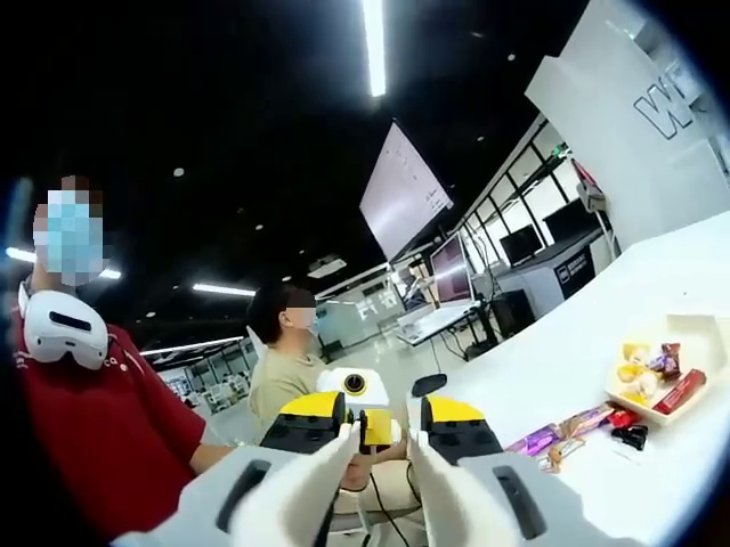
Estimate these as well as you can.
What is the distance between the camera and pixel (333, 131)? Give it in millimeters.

1906 mm

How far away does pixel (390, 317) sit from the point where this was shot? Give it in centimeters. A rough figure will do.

446 cm

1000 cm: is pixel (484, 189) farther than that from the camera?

no

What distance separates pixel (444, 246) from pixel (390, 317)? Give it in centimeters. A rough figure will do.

362 cm

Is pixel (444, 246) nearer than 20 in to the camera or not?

no

